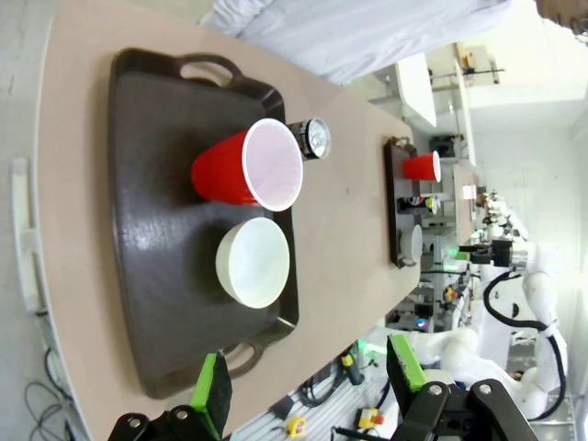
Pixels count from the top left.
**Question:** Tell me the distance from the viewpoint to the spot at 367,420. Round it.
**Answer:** 108 cm

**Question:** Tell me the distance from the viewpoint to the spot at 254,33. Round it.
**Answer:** 57 cm

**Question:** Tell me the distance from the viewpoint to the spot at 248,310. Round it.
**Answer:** 49 cm

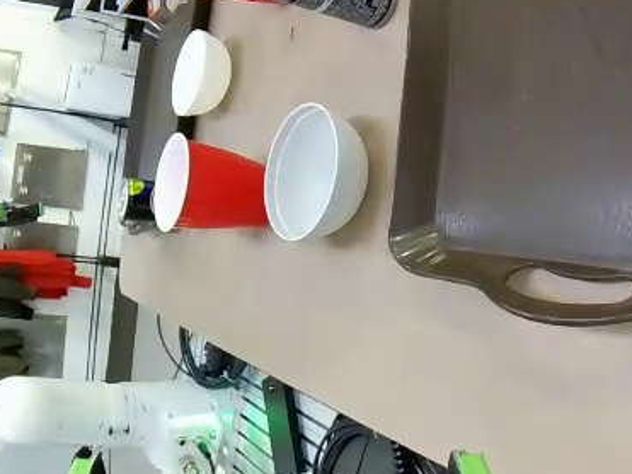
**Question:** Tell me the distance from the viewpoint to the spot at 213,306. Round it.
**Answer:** 74 cm

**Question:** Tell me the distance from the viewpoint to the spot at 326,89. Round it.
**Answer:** 57 cm

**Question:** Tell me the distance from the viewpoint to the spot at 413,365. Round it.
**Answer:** 43 cm

